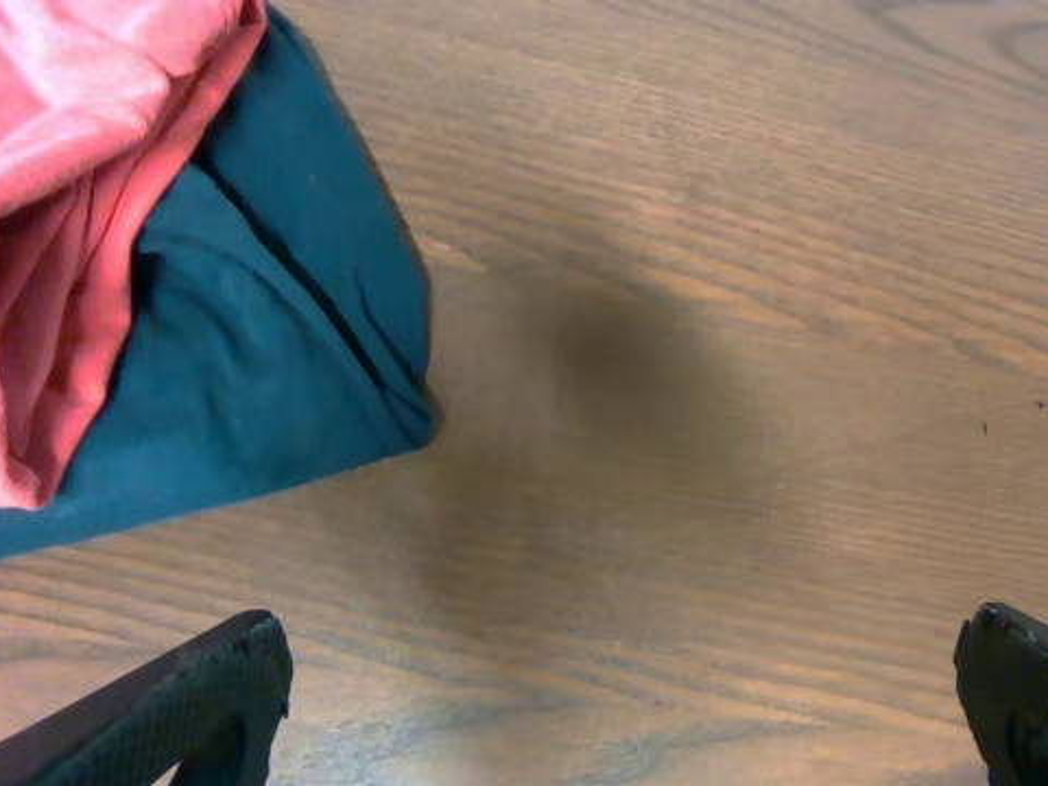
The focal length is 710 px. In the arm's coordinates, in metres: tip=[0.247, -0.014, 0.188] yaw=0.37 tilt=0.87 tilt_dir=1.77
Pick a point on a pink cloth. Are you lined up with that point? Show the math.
Pink cloth: pixel (75, 86)
Spot straight below the gripper: (522, 675)
Error right in the picture ≈ -0.164 m
Error up in the picture ≈ 0.177 m
Picture right, in the arm's axes = (cos(yaw), sin(yaw)) = (cos(0.37), sin(0.37)) = (0.932, 0.362)
Picture up, in the arm's axes = (-sin(yaw), cos(yaw)) = (-0.362, 0.932)
Move = error right × picture right + error up × picture up = -0.164 × (0.932, 0.362) + 0.177 × (-0.362, 0.932) = (-0.217, 0.106) m
Target = tip + move = (0.247, -0.014) + (-0.217, 0.106) = (0.030, 0.092) m
Distance to move = √((-0.217)² + 0.106²) = 0.242 m
Lined up (within 0.02 m)? 0.242 ≥ 0.02, so no
